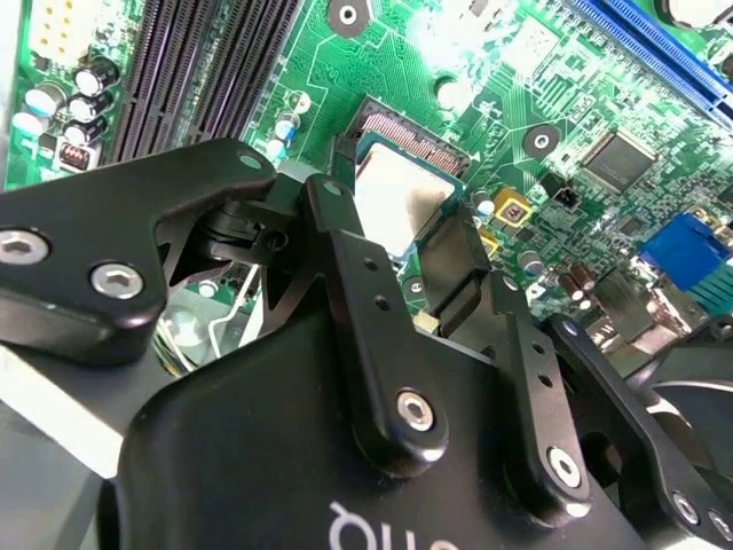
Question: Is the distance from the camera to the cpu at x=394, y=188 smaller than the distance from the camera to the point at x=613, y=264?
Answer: yes

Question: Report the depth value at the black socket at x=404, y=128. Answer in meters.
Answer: It's 0.147 m away.

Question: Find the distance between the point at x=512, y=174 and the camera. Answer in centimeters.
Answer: The camera is 16.1 cm from the point at x=512, y=174.

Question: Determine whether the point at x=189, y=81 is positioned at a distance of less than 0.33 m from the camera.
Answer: yes

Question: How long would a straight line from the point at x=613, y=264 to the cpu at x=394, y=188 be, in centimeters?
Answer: That's roughly 10.3 cm.

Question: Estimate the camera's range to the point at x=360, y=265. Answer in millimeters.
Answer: Its depth is about 90 mm.

